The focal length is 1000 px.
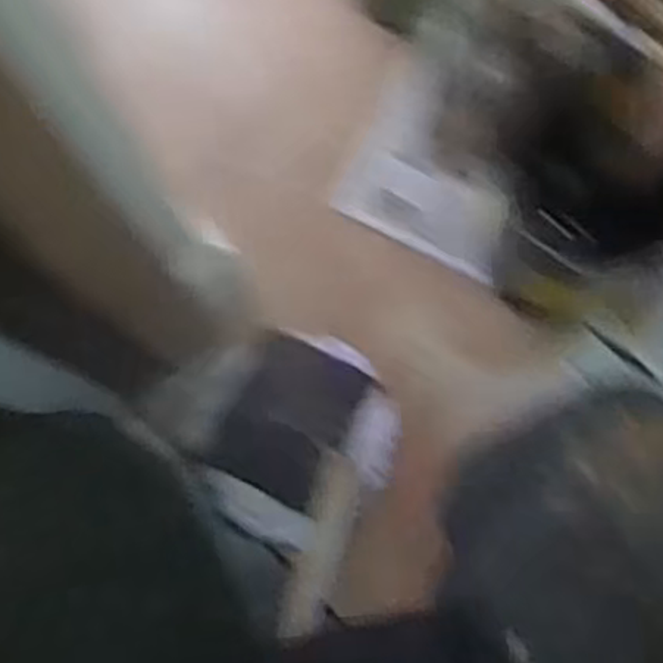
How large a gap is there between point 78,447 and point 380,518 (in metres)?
0.332

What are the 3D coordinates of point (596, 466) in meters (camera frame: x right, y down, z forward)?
(0.193, 0.099, 0.736)

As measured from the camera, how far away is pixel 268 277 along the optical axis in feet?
3.180

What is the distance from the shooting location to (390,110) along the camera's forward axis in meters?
0.959

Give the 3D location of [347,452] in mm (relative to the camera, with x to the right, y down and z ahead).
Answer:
(14, 108, 892)

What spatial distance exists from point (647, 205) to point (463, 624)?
0.394 m

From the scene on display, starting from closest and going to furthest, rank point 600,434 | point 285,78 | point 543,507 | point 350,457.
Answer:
point 543,507 → point 600,434 → point 350,457 → point 285,78

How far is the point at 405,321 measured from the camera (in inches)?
37.40

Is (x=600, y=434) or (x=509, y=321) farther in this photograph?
(x=509, y=321)

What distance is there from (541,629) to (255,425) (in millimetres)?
341

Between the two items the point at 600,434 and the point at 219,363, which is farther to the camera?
the point at 219,363

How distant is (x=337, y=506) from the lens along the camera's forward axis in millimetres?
892

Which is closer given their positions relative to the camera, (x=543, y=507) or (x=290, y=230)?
(x=543, y=507)

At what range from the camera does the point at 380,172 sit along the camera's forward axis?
3.144 ft

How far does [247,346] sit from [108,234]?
1.226 ft

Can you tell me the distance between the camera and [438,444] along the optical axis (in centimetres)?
93.4

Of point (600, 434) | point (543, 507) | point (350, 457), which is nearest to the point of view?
point (543, 507)

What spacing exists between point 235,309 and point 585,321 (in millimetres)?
316

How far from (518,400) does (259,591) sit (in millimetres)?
291

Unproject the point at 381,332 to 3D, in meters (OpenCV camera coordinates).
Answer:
(0.047, 0.002, 0.955)

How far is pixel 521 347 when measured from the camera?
91.7cm

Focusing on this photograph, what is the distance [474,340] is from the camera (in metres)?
0.929

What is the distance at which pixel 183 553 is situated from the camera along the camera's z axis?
0.709 meters
